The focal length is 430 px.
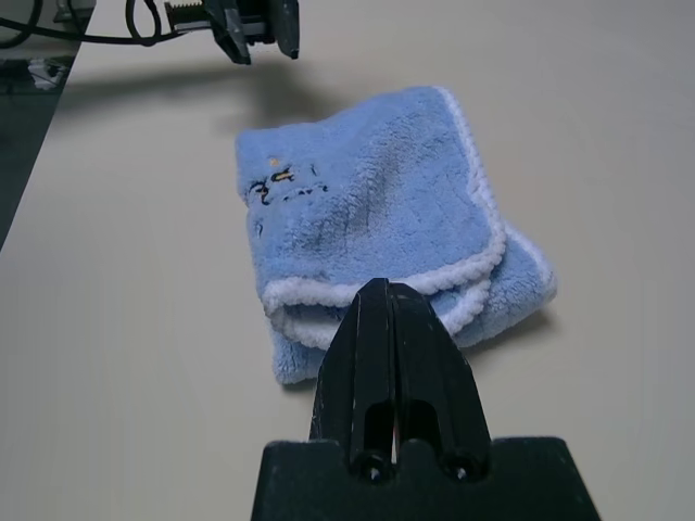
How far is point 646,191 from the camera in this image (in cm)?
30.4

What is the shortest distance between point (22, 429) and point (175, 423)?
0.191ft

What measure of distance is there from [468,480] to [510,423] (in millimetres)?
134

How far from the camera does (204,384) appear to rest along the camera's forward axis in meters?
0.18

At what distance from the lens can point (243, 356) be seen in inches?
7.67

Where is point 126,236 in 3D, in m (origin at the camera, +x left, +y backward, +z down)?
(0.120, -0.238, -0.014)

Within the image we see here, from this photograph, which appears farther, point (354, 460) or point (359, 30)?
point (359, 30)

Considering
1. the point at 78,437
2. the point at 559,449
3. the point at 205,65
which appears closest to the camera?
the point at 559,449

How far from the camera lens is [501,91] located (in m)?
0.39

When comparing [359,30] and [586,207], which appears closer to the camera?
[586,207]

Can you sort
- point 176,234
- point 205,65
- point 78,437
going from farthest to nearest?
point 205,65, point 176,234, point 78,437

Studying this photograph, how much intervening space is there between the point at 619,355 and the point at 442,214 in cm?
11.4

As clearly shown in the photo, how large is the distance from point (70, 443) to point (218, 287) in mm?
90

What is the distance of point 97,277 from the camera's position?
218mm

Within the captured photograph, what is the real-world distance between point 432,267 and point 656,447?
0.12m

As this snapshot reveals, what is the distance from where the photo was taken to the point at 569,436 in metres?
0.18

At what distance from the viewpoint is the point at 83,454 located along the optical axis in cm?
16.3

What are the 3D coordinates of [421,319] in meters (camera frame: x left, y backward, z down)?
(-0.019, -0.102, 0.014)

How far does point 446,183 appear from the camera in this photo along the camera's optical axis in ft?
0.68

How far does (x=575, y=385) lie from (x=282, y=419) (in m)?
0.13

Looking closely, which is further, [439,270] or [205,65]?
[205,65]

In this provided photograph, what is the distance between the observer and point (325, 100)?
0.35 m

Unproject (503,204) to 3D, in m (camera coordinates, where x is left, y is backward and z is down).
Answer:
(-0.107, -0.281, -0.037)
